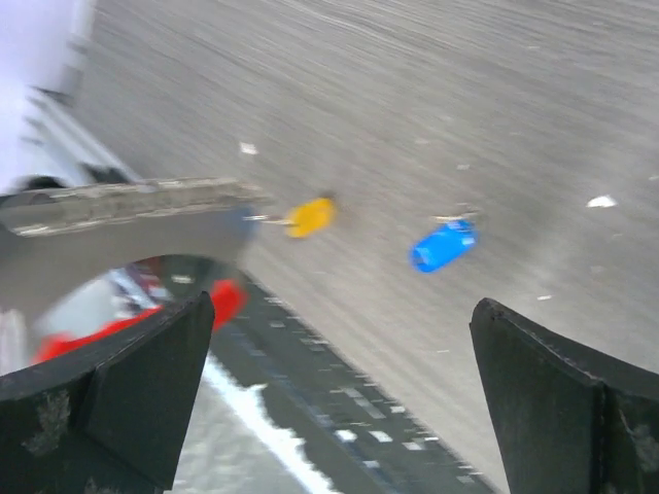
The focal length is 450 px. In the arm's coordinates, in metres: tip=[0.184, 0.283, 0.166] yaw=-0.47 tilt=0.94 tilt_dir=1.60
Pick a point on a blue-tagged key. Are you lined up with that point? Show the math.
Blue-tagged key: pixel (443, 245)
Going straight down, the gripper lands at: (482, 263)
Gap right in the picture ≈ -0.025 m
Gap up in the picture ≈ 0.011 m
Picture right, in the arm's axes = (cos(yaw), sin(yaw)) = (cos(-0.47), sin(-0.47)) = (0.892, -0.453)
Picture up, in the arm's axes = (-sin(yaw), cos(yaw)) = (0.453, 0.892)
Move = gap right · picture right + gap up · picture up = -0.025 · (0.892, -0.453) + 0.011 · (0.453, 0.892) = (-0.017, 0.021) m
Target = tip + move = (0.184, 0.283) + (-0.017, 0.021) = (0.167, 0.304) m
Length of the move = √((-0.017)² + 0.021²) = 0.027 m
Lined up (within 0.02 m)? 0.027 ≥ 0.02, so no
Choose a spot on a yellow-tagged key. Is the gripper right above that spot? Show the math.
Yellow-tagged key: pixel (311, 216)
Going straight down, the gripper lands at: (482, 263)
Gap right in the picture ≈ -0.125 m
Gap up in the picture ≈ 0.030 m
Picture right, in the arm's axes = (cos(yaw), sin(yaw)) = (cos(-0.47), sin(-0.47)) = (0.892, -0.453)
Picture up, in the arm's axes = (-sin(yaw), cos(yaw)) = (0.453, 0.892)
Move = gap right · picture right + gap up · picture up = -0.125 · (0.892, -0.453) + 0.030 · (0.453, 0.892) = (-0.098, 0.083) m
Target = tip + move = (0.184, 0.283) + (-0.098, 0.083) = (0.086, 0.366) m
Length of the move = √((-0.098)² + 0.083²) = 0.128 m
Lined up (within 0.02 m)? 0.128 ≥ 0.02, so no
